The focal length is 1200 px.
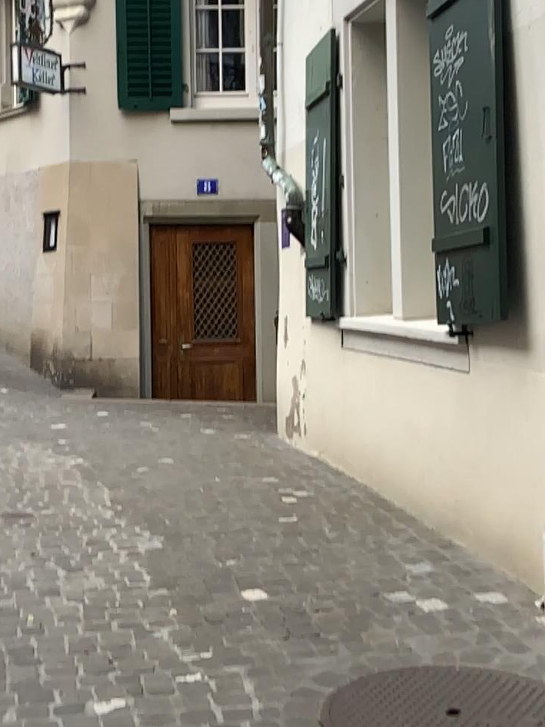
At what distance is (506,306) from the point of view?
4.86m

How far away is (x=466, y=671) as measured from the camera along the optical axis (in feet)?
12.2

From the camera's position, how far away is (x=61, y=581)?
15.0ft

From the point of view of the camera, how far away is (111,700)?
11.4 feet

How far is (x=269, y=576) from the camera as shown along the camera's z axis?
466 centimetres

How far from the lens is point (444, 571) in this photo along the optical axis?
4.72 meters

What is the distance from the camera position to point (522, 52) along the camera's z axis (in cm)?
421
